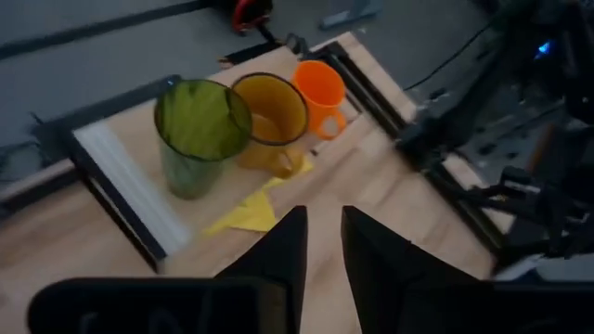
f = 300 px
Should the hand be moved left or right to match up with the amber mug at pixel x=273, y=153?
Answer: Left.
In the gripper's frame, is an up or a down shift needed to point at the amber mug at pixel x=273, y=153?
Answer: Down.
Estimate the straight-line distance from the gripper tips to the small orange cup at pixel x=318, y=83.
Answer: 41.1 cm.
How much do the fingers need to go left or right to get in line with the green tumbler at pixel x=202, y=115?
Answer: Left by 12.4 cm.
